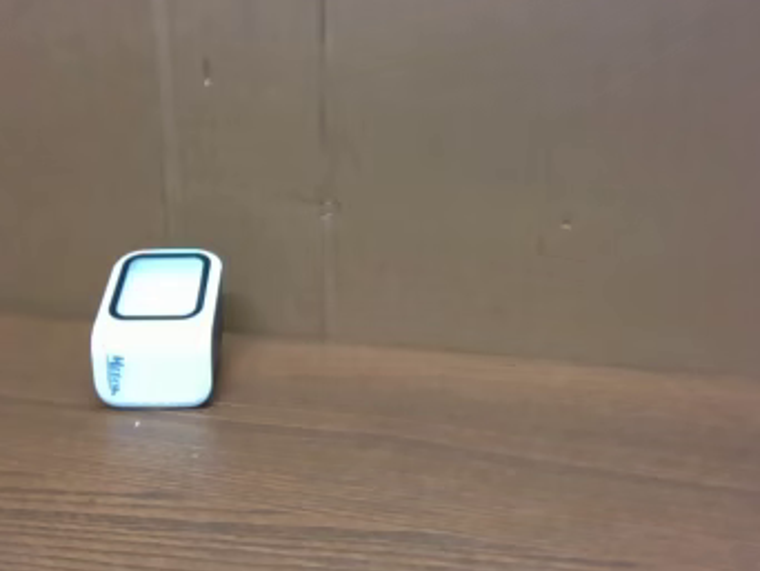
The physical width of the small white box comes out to 9.4cm.
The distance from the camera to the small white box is 52.7cm.
